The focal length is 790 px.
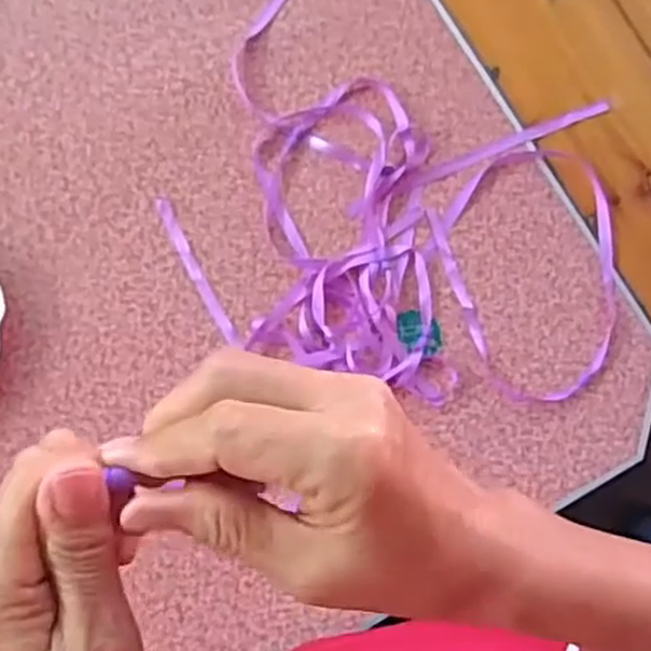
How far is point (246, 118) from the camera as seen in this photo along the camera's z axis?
691mm

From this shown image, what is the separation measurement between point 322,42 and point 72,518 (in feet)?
1.843

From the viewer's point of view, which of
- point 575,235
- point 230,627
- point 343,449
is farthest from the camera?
point 575,235

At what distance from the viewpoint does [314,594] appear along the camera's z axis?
249 mm

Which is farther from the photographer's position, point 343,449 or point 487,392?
point 487,392

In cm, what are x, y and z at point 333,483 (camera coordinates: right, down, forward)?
(0.3, 4.7, 23.5)

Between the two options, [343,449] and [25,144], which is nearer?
[343,449]

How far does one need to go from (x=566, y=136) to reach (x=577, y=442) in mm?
270

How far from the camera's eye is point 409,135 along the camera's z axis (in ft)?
2.240

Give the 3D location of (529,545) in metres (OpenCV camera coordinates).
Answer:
(0.073, 0.079, 0.278)

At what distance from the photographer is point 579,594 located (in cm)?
27.7

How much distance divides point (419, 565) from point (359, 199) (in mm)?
471

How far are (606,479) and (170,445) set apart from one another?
1.590 ft

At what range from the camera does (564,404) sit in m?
0.650

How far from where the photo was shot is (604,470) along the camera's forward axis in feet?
2.094

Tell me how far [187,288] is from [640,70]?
44.4 cm

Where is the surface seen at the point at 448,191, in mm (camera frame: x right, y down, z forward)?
(108, -115, 687)

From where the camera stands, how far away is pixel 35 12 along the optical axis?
702 mm

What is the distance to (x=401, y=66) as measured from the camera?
2.318ft

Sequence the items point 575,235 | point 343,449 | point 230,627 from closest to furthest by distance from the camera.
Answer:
point 343,449 < point 230,627 < point 575,235

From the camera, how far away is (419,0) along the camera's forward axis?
2.353ft

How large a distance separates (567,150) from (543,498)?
30.4 cm

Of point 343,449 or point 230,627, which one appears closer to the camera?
point 343,449
